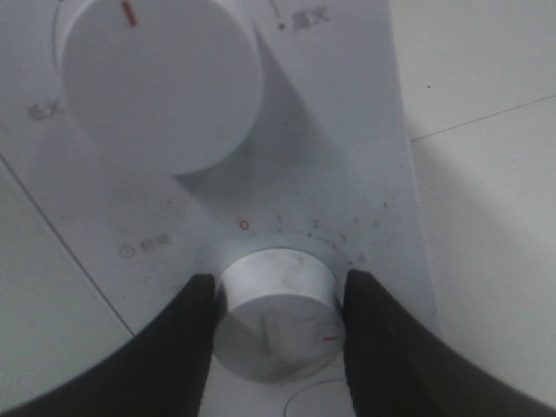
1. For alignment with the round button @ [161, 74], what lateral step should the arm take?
22 millimetres left
